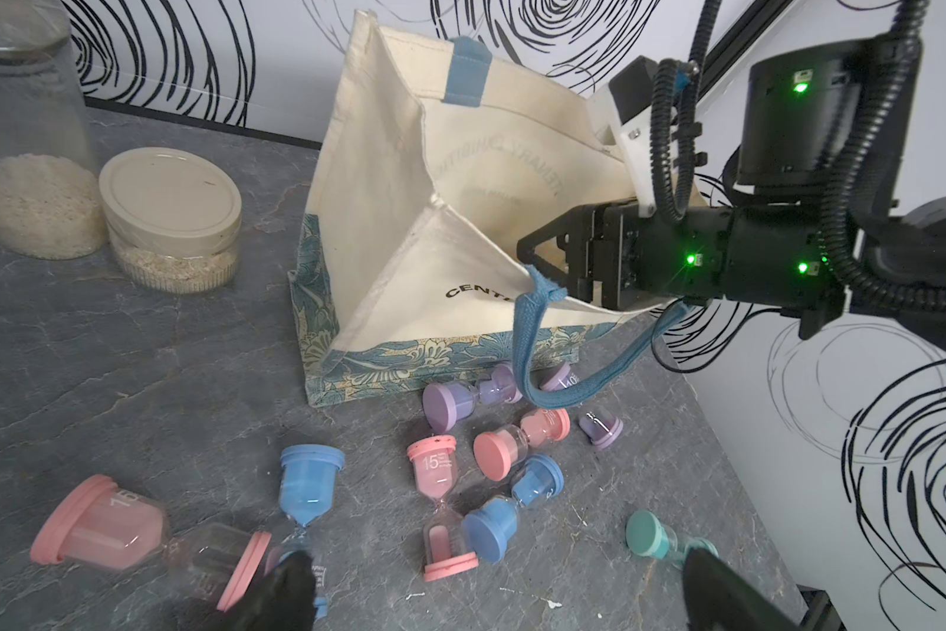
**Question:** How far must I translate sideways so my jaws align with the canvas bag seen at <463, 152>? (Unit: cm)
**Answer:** 2.8 centimeters to the left

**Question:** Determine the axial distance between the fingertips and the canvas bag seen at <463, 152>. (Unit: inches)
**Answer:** 11.8 inches

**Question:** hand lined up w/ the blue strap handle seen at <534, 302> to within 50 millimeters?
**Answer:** Yes

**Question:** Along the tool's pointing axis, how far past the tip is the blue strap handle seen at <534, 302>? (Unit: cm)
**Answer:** 14.6 centimeters

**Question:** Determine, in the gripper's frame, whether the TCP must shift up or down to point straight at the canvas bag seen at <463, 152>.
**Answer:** Up

